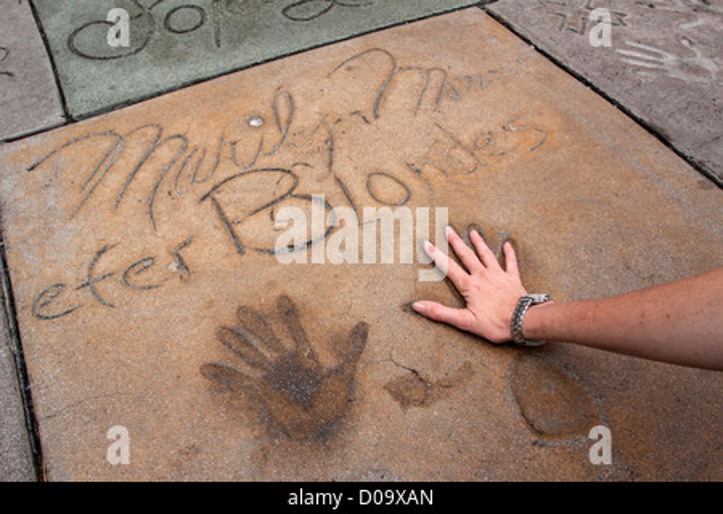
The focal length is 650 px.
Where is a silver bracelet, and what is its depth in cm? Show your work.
Location: (521, 317)
Edge pixels: (519, 344), (532, 294)
Apparent size = √((532 − 519)² + (344 − 294)²) = 52 px
True size ≈ 5.5 cm
Depth = focal length × true size / apparent size = 650 × 5.5 / 52 = 68.8 cm
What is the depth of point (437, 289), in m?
0.769
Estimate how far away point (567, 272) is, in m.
0.784
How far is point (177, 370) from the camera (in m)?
0.710
